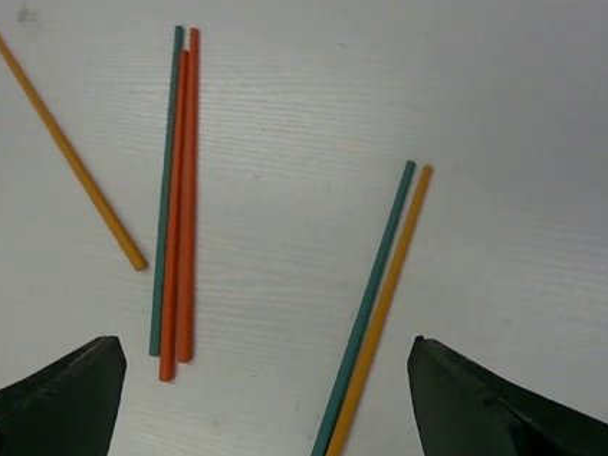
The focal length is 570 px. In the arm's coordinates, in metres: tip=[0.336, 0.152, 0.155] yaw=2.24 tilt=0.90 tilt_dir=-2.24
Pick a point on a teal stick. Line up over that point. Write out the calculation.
Teal stick: pixel (361, 322)
Where the gripper would land: (351, 313)
Offset right in the picture: about 0.005 m
Offset up in the picture: about -0.004 m
Picture right, in the arm's axes = (cos(yaw), sin(yaw)) = (cos(2.24), sin(2.24)) = (-0.620, 0.784)
Picture up, in the arm's axes = (-sin(yaw), cos(yaw)) = (-0.784, -0.620)
Move = offset right * picture right + offset up * picture up = 0.005 * (-0.620, 0.784) + (-0.004) * (-0.784, -0.620) = (0.000, 0.006) m
Target = tip + move = (0.336, 0.152) + (0.000, 0.006) = (0.336, 0.158) m
Length of the move = sqrt(0.000^2 + 0.006^2) = 0.006 m
Lined up to begin with (within 0.02 m)? 0.006 < 0.02, so yes
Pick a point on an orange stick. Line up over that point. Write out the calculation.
Orange stick: pixel (170, 295)
Where the gripper would land: (351, 313)
Offset right in the picture: about -0.101 m
Offset up in the picture: about 0.010 m
Picture right, in the arm's axes = (cos(yaw), sin(yaw)) = (cos(2.24), sin(2.24)) = (-0.620, 0.784)
Picture up, in the arm's axes = (-sin(yaw), cos(yaw)) = (-0.784, -0.620)
Move = offset right * picture right + offset up * picture up = -0.101 * (-0.620, 0.784) + 0.010 * (-0.784, -0.620) = (0.055, -0.085) m
Target = tip + move = (0.336, 0.152) + (0.055, -0.085) = (0.391, 0.067) m
Length of the move = sqrt(0.055^2 + (-0.085)^2) = 0.101 m
Lined up to begin with (within 0.02 m)? 0.101 >= 0.02, so no
